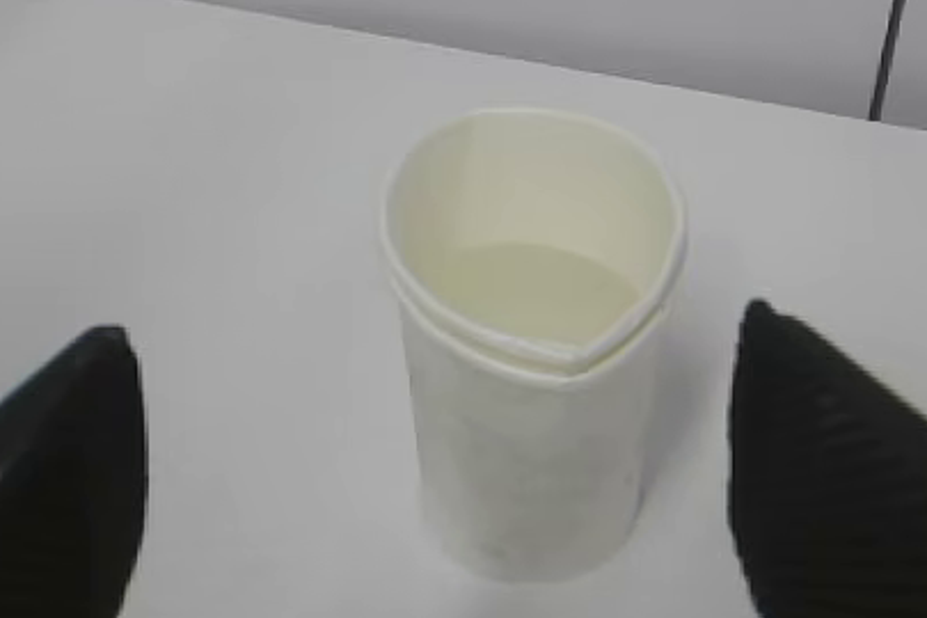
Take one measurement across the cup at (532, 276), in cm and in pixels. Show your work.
True size ≈ 10.8 cm
Endpoints: (532, 111), (532, 580)
Size in pixels = 580 − 111 = 469 px
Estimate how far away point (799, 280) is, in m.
0.34
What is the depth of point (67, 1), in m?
0.52
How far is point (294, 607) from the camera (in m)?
0.26
